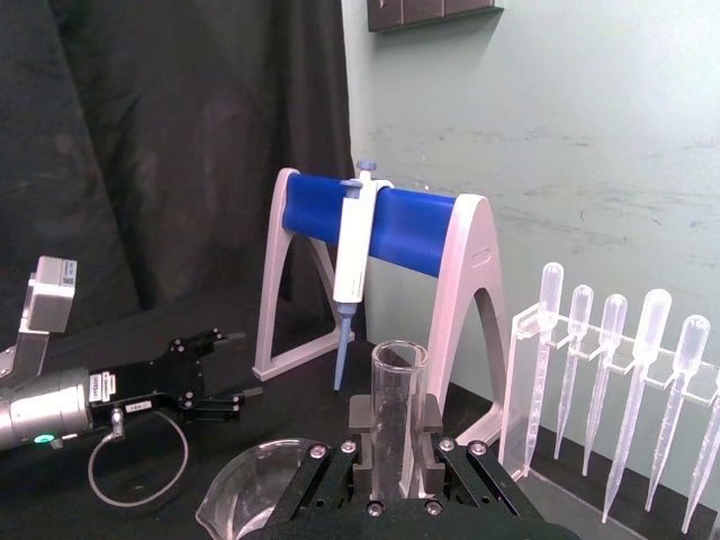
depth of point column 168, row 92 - 29 inches.
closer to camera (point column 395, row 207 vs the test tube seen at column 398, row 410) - The test tube seen at column 398, row 410.
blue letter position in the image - Not in this picture.
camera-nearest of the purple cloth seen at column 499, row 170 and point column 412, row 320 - Not in this picture.
